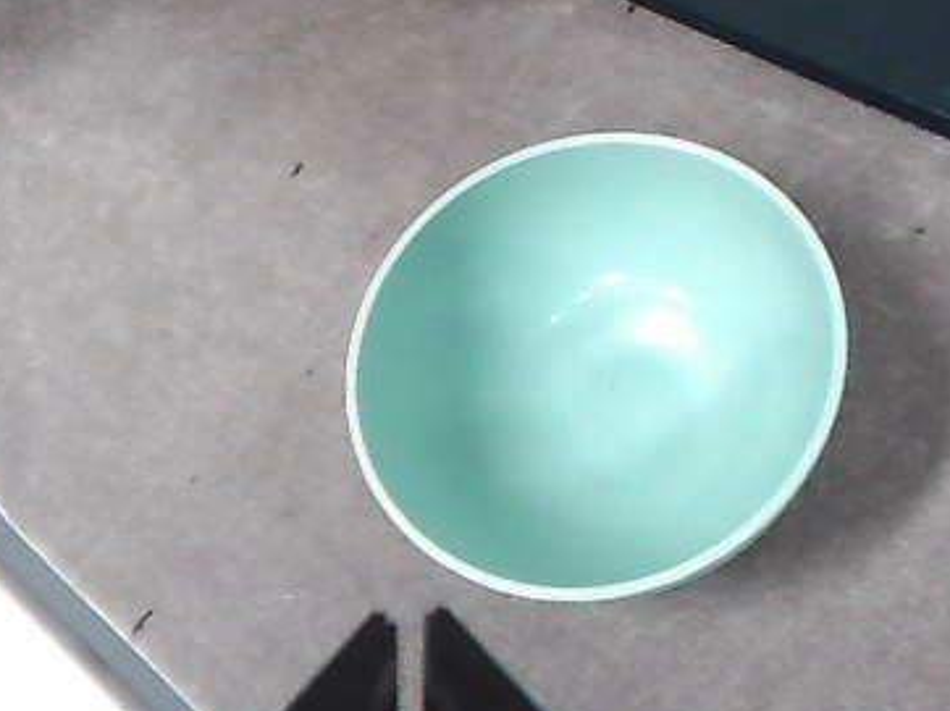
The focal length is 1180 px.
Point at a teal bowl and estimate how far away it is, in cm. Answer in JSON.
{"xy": [597, 365], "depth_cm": 33.5}
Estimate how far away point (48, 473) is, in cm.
39.3
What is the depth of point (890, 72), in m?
0.336
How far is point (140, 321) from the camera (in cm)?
40.4
